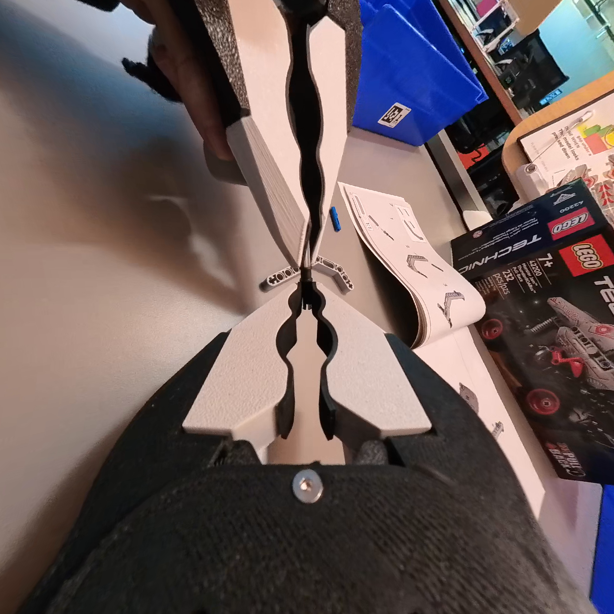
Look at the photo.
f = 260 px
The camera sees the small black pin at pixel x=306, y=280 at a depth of 13.3 centimeters.
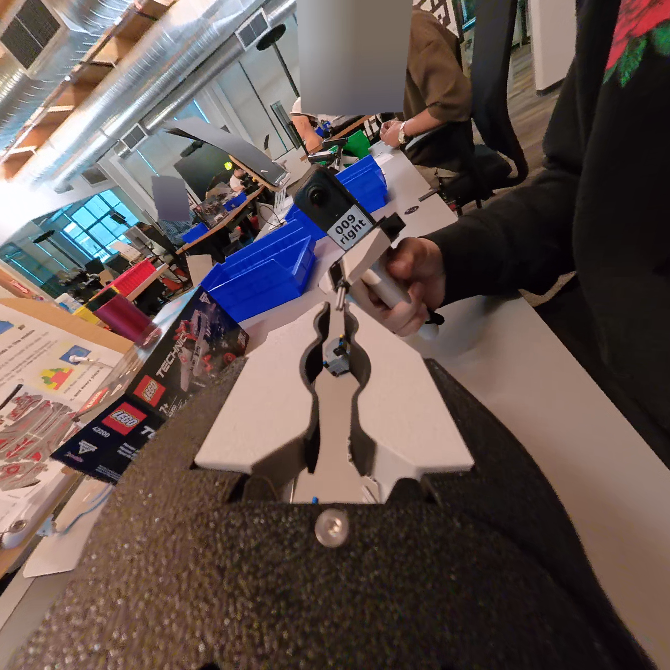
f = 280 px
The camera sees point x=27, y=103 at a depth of 305.3 centimeters.
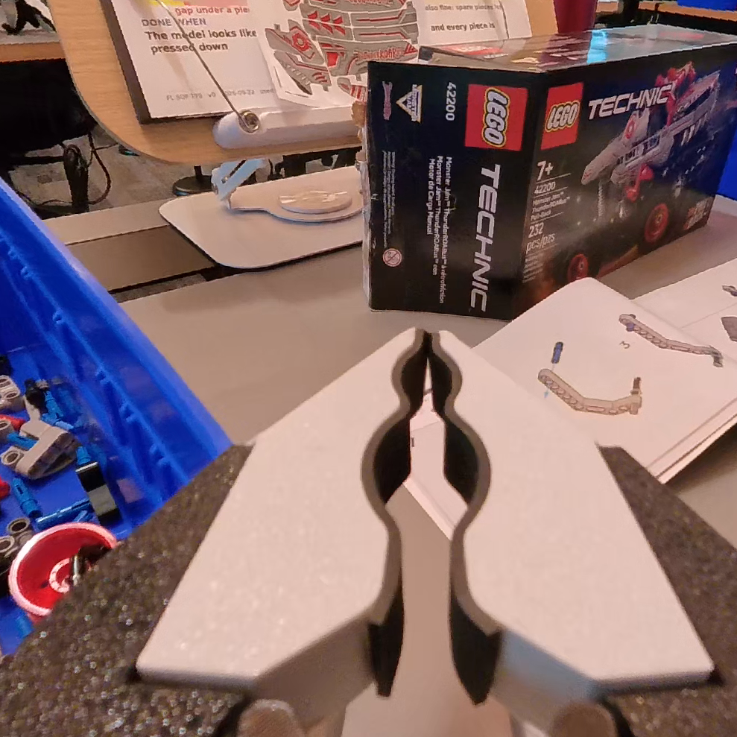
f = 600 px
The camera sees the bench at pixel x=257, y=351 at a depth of 35.1 centimeters.
